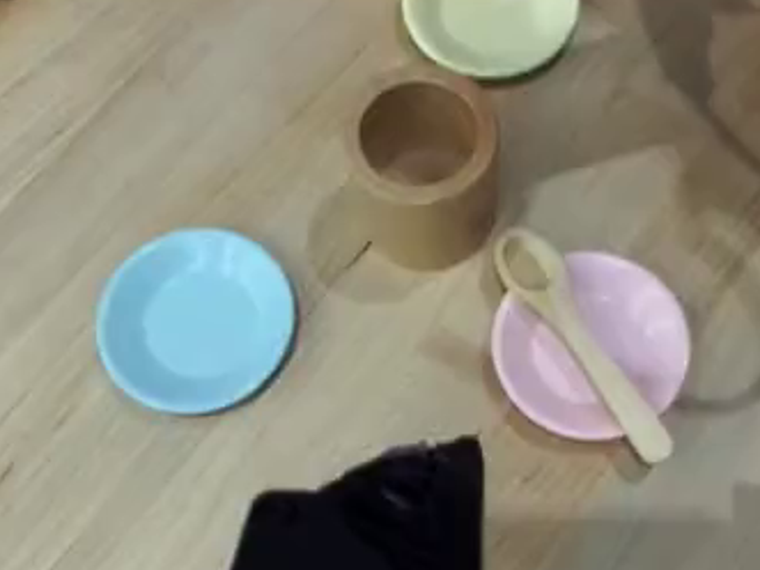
**Question:** Actual length of the brown wooden container, please.
**Answer:** 7.6 centimeters

**Question:** Verify: width of the brown wooden container > 2 centimeters?
**Answer:** yep

**Question:** How far does the camera sit from the pink plate?
**Answer:** 34.2 centimeters

**Question:** Estimate the true distance between the spoon at (x=529, y=260) and the brown wooden container at (x=423, y=125).
**Answer:** 6.9 centimeters

